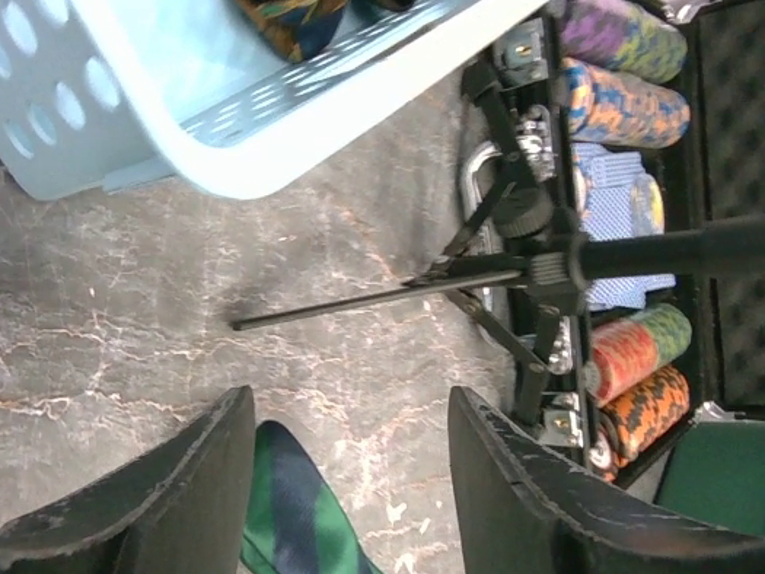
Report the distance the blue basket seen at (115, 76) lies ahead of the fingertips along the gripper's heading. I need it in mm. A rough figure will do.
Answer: roughly 10 mm
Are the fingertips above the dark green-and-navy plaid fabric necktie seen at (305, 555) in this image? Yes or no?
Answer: yes
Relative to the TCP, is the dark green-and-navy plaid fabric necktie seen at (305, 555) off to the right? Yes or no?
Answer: no
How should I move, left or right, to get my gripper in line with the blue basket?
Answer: left
